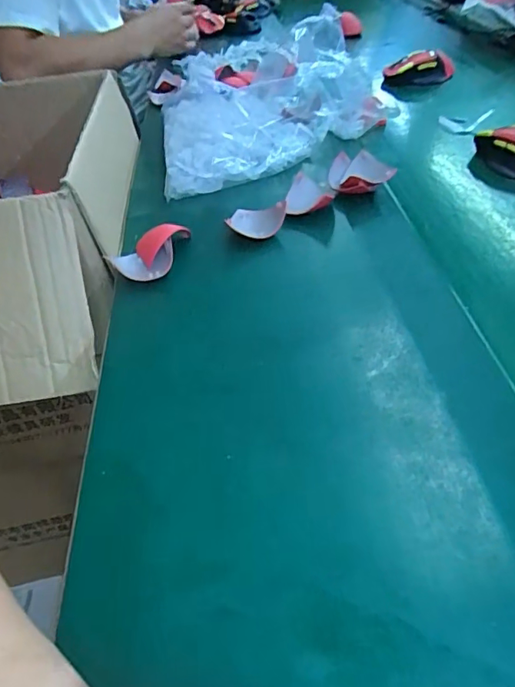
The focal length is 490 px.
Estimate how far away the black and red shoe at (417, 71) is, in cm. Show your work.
Edge pixels: (382, 76), (453, 65)
Physical span parallel to the image plane ≈ 12.3 cm
Span in pixels = √((453 − 382)² + (76 − 65)²) = 72 px
Distance from the camera = focal length × physical span ÷ span in pixels = 490 × 12.3 ÷ 72 = 83.7 cm
